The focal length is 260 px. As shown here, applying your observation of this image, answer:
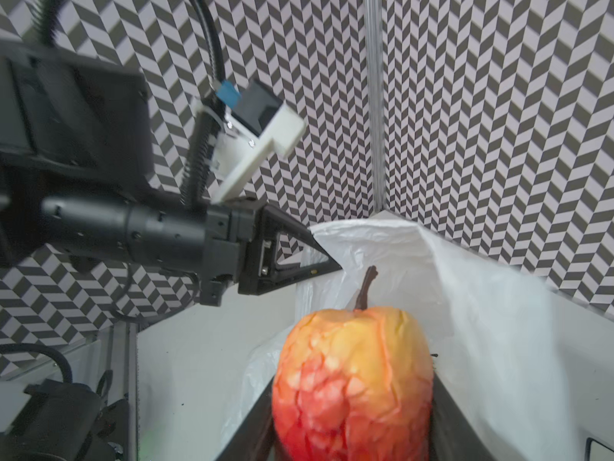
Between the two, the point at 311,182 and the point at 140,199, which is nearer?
the point at 140,199

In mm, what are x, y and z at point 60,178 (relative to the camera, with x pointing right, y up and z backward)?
(-150, 29, -178)

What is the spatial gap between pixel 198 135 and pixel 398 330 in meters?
0.172

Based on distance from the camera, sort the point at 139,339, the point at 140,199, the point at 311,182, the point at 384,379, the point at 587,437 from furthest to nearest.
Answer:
the point at 311,182 > the point at 139,339 > the point at 587,437 > the point at 140,199 > the point at 384,379

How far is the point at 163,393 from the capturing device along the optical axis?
443 mm

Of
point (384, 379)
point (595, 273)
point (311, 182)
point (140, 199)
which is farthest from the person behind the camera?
point (311, 182)

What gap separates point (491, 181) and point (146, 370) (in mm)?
733

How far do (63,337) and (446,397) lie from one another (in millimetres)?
726

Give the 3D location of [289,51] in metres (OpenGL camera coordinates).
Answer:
(-0.032, 0.357, -0.564)

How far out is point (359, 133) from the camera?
720 millimetres

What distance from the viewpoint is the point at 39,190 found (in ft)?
0.563

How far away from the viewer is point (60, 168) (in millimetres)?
159

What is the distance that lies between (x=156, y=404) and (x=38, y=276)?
30.4 centimetres

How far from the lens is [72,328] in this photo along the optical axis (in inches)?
22.06

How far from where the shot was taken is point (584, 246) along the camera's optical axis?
0.381 m

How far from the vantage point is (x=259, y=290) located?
21.0 cm

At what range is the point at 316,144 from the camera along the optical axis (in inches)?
26.59

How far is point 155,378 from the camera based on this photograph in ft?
1.541

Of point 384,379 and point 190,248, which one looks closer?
point 384,379

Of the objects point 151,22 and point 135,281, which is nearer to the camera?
point 151,22

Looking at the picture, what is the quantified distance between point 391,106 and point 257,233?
23.67 inches

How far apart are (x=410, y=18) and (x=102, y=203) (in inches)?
24.97

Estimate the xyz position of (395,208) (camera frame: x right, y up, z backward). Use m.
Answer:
(0.274, 0.063, -0.760)
